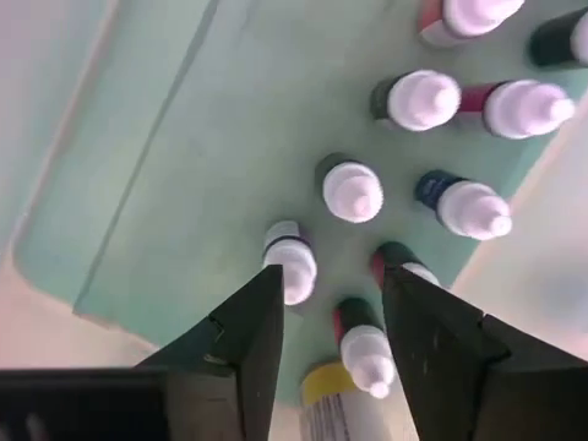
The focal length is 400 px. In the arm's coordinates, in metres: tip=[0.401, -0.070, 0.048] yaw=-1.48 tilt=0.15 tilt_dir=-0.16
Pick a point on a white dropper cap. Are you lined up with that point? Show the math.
White dropper cap: at (352, 185)
Where the gripper would land: (323, 235)
Gap right in the image ≈ 0.004 m
Gap up in the image ≈ 0.027 m
Image right, in the arm's axes = (cos(yaw), sin(yaw)) = (cos(-1.48), sin(-1.48)) = (0.091, -0.996)
Image up, in the arm's axes = (-sin(yaw), cos(yaw)) = (0.996, 0.091)
Move = gap right * image right + gap up * image up = 0.004 * (0.091, -0.996) + 0.027 * (0.996, 0.091) = (0.027, -0.002) m
Target = tip + move = (0.401, -0.070) + (0.027, -0.002) = (0.428, -0.072) m
Distance to move = sqrt(0.027^2 + (-0.002)^2) = 0.027 m
Lined up (within 0.02 m)? 0.027 >= 0.02, so no
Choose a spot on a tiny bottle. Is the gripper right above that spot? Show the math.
Tiny bottle: at (415, 98)
Where the gripper would land: (323, 235)
Gap right in the image ≈ 0.022 m
Gap up in the image ≈ 0.051 m
Image right, in the arm's axes = (cos(yaw), sin(yaw)) = (cos(-1.48), sin(-1.48)) = (0.091, -0.996)
Image up, in the arm's axes = (-sin(yaw), cos(yaw)) = (0.996, 0.091)
Move = gap right * image right + gap up * image up = 0.022 * (0.091, -0.996) + 0.051 * (0.996, 0.091) = (0.053, -0.017) m
Target = tip + move = (0.401, -0.070) + (0.053, -0.017) = (0.454, -0.087) m
Distance to move = sqrt(0.053^2 + (-0.017)^2) = 0.056 m
Lined up (within 0.02 m)? 0.056 >= 0.02, so no
